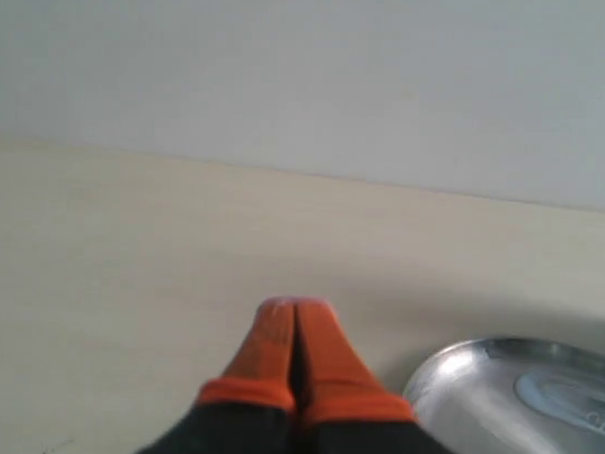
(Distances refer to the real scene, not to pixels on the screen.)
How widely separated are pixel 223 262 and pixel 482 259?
0.269 metres

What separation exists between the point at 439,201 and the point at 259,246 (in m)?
0.264

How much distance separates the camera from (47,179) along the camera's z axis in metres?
0.581

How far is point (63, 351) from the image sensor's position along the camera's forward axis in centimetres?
37.9

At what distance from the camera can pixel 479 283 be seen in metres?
0.529

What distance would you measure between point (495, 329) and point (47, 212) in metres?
0.427

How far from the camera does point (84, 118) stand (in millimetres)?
659

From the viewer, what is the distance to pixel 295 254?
1.728ft

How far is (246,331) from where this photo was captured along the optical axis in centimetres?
42.3

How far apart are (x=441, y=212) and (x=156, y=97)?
14.51 inches

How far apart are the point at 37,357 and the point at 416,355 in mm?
272

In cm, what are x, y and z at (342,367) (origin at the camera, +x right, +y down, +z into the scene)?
(0.7, 2.3, 9.0)

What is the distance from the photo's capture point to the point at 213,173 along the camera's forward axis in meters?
0.655

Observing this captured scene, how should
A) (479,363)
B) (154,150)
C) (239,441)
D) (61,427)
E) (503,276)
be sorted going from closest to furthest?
(239,441)
(61,427)
(479,363)
(503,276)
(154,150)

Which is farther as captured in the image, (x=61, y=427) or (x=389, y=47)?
(x=389, y=47)

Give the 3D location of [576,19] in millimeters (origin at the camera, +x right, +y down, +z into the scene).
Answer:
(298, -226, 588)

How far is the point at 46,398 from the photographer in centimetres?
34.5

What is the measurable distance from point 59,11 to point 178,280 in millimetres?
352

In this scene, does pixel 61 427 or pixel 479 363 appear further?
pixel 479 363

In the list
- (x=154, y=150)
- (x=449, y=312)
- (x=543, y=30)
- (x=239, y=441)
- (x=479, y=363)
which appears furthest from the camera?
(x=154, y=150)

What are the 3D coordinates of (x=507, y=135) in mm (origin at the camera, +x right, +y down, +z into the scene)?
(250, -112, 664)

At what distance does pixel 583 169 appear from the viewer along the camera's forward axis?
0.688 meters

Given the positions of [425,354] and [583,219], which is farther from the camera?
[583,219]
